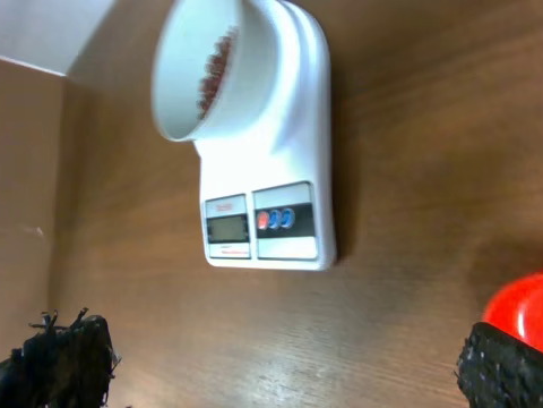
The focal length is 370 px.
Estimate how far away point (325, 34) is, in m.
0.29
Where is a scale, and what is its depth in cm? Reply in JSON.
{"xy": [258, 130], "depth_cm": 27.4}
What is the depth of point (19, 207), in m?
0.87
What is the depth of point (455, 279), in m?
0.20
